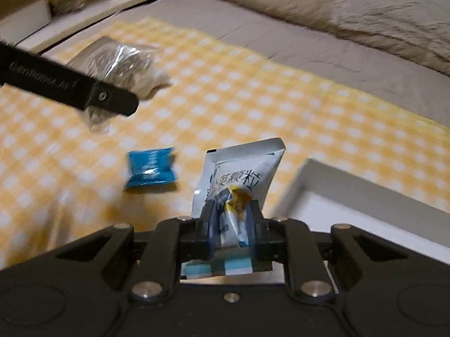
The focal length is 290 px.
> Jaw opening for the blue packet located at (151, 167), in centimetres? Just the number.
5.3
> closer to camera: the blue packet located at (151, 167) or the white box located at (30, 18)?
blue packet
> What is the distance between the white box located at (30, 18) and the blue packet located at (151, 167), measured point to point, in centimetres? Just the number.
56.7
